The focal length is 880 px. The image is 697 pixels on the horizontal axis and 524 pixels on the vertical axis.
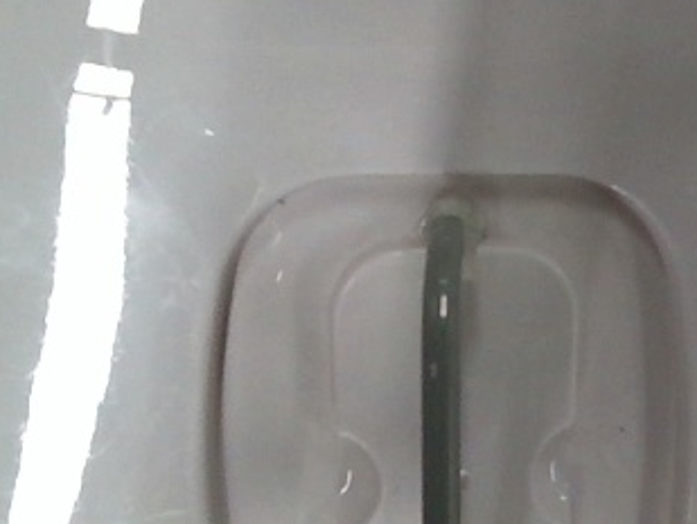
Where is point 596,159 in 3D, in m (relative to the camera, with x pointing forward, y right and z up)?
(0.194, 0.057, 0.024)

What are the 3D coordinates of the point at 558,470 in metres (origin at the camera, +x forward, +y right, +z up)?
(0.208, 0.051, -0.051)

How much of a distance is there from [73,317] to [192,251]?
3.2cm

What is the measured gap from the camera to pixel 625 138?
19.2cm

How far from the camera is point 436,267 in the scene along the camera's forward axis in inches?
7.54

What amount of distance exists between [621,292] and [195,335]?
10.0 cm

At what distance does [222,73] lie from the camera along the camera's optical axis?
7.89 inches

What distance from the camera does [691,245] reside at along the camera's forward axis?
0.641ft

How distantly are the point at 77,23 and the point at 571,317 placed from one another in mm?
127

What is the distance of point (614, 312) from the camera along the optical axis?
7.86 inches

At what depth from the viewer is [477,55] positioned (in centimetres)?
19.2

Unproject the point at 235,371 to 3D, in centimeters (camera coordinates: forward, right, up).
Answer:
(21.1, -2.5, -2.6)

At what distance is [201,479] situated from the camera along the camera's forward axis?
0.217 m

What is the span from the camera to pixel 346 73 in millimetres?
197

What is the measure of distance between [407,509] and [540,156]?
89 mm

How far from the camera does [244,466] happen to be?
215mm

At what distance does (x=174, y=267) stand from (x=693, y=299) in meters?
0.121

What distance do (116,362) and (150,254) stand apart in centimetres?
2.7
